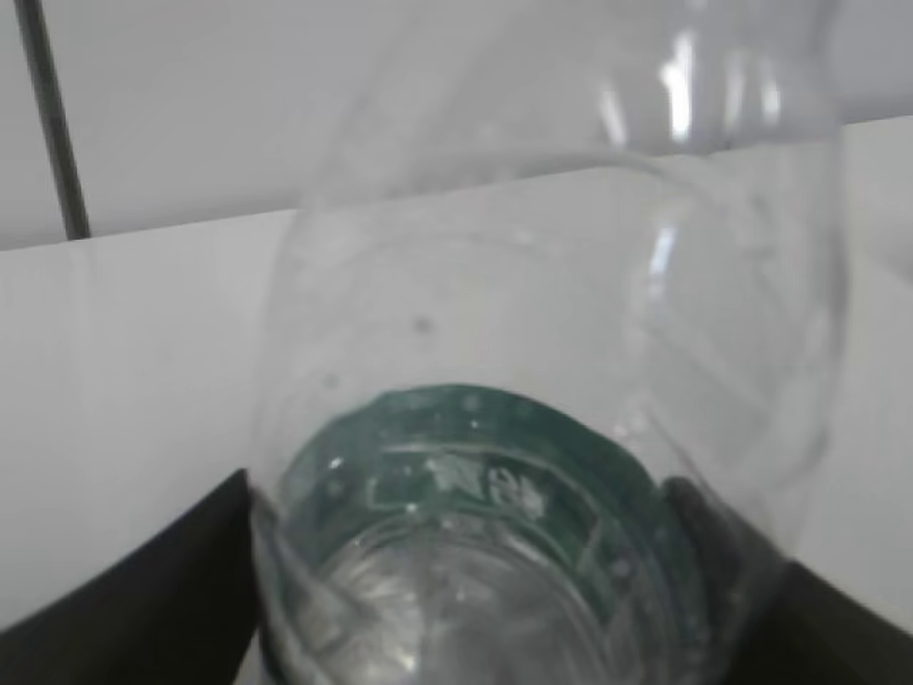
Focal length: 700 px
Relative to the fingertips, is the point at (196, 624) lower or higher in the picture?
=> Lower
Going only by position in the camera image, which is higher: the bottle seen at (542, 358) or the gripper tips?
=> The bottle seen at (542, 358)
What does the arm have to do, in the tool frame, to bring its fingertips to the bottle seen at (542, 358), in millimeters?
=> 29 to the right, 36 down, 139 forward
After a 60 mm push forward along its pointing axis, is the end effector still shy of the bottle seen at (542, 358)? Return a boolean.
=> True
